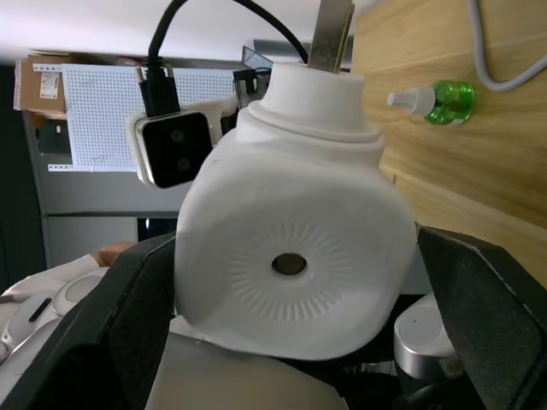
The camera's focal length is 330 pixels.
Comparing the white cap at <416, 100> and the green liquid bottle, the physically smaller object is the white cap.
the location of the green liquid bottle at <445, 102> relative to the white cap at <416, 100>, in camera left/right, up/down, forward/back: 1.2 inches right, 0.1 inches down and 0.0 inches forward
